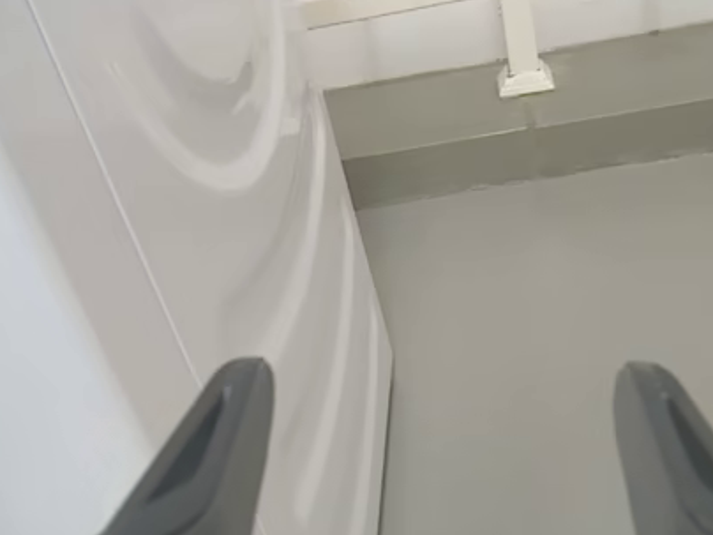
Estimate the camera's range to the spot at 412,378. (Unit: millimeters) 842mm
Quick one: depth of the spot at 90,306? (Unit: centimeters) 30.2cm
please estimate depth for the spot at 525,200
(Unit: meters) 1.091m
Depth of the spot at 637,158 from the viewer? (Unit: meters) 1.096m
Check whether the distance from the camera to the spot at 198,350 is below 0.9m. yes
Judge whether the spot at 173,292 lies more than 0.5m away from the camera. no
